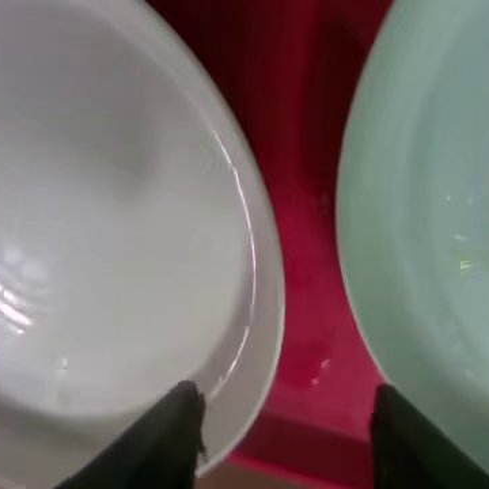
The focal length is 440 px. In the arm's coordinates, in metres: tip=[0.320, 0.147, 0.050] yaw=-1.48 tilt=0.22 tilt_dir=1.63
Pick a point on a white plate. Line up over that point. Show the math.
White plate: pixel (40, 113)
Spot straight below the gripper: (319, 282)
Offset right in the image ≈ -0.088 m
Offset up in the image ≈ 0.052 m
Image right, in the arm's axes = (cos(yaw), sin(yaw)) = (cos(-1.48), sin(-1.48)) = (0.091, -0.996)
Image up, in the arm's axes = (-sin(yaw), cos(yaw)) = (0.996, 0.091)
Move = offset right · image right + offset up · image up = -0.088 · (0.091, -0.996) + 0.052 · (0.996, 0.091) = (0.044, 0.092) m
Goal = tip + move = (0.320, 0.147) + (0.044, 0.092) = (0.364, 0.239) m
Distance to move = √(0.044² + 0.092²) = 0.102 m
Lined up before the move (within 0.02 m)? 0.102 ≥ 0.02, so no
